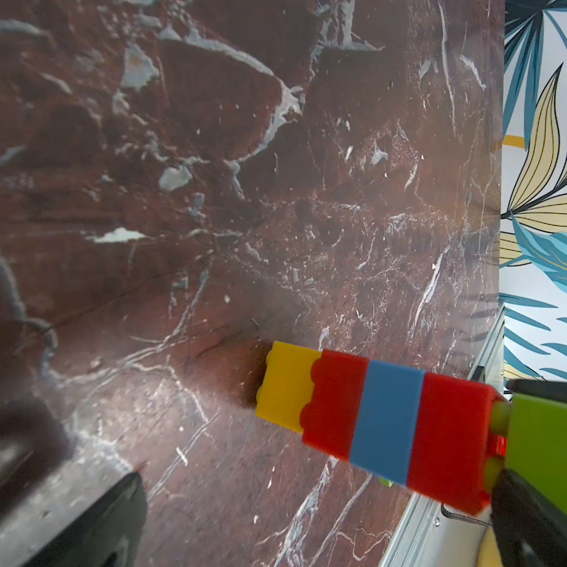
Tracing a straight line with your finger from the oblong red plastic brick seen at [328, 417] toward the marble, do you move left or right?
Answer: left
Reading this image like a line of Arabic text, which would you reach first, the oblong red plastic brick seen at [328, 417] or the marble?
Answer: the oblong red plastic brick
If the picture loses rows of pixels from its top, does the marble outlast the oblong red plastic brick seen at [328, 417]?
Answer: no
